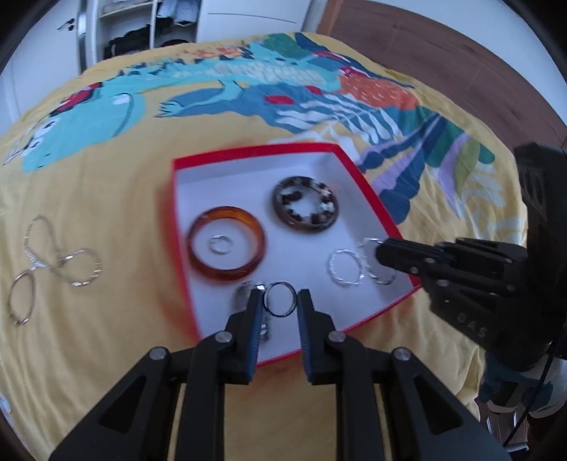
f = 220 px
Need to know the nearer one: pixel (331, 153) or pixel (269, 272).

pixel (269, 272)

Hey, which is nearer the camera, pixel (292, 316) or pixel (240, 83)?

pixel (292, 316)

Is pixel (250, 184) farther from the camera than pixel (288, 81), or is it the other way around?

pixel (288, 81)

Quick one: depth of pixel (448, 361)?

about 17.1 cm

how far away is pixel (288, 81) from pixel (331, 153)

about 35.4 cm

